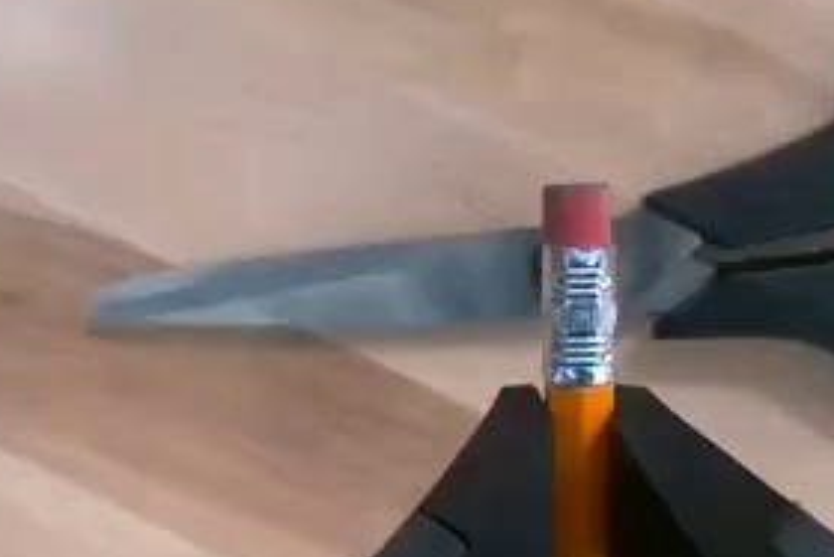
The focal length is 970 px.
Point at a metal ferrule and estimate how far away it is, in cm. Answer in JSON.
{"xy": [576, 284], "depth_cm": 10.2}
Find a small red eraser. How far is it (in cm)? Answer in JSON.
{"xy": [576, 221], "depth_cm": 10.4}
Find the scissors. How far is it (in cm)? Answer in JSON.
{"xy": [713, 275], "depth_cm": 15.2}
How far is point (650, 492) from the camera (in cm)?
7.9
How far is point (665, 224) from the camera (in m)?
0.151
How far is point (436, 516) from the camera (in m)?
0.074
